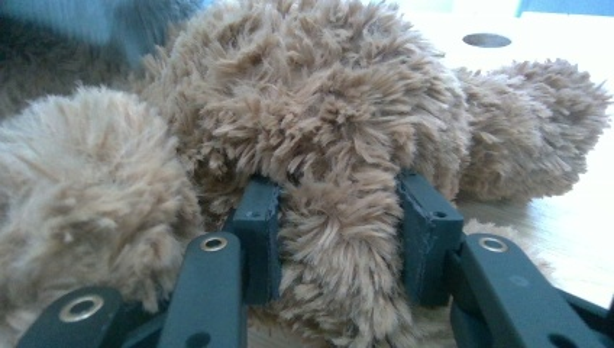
For my depth test, please say which of the spot at pixel <511, 270> and the bear near <319, 94> is the farther object.

the bear near <319, 94>

The spot at pixel <417, 160> further away than the spot at pixel <545, 155>? Reply YES or NO.

NO

Any idea how far the bear near <319, 94> is from the spot at pixel <451, 297>?

about 63 mm

200 mm: is the spot at pixel <451, 297> farther than that from the camera? Reply YES or NO.

NO

Determine the distance from the spot at pixel <312, 305> to the spot at pixel <511, 270>.

about 45 mm

Depth estimate for the spot at pixel <144, 187>, please.

about 72 mm

